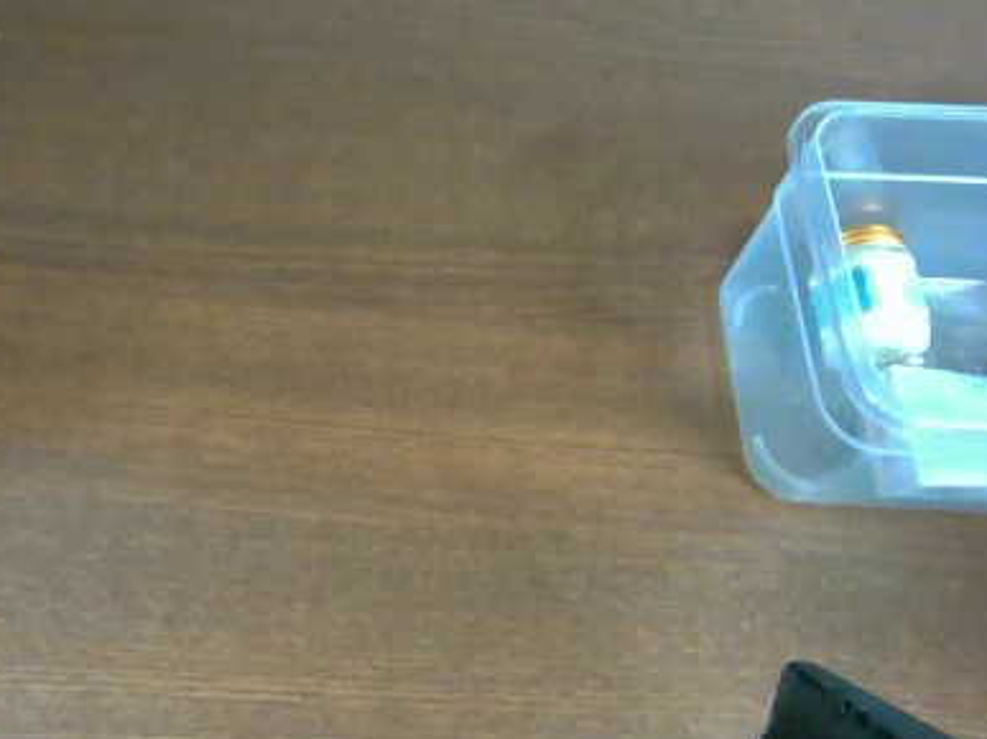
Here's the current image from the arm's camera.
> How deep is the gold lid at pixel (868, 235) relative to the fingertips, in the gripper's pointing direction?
27.7 centimeters.
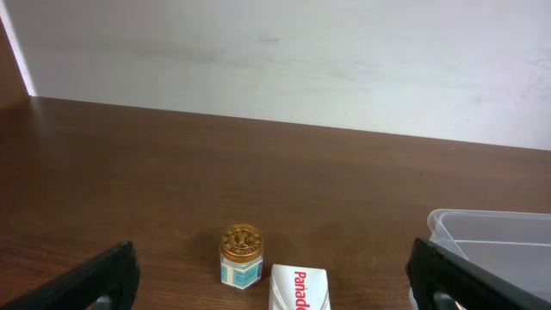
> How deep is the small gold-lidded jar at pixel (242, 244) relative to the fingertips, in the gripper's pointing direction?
11.6 centimeters.
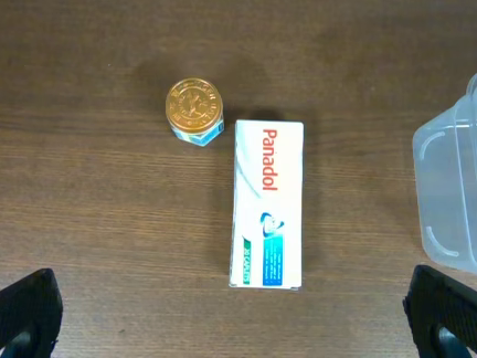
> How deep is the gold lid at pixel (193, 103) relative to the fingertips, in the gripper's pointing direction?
17.0 centimeters.
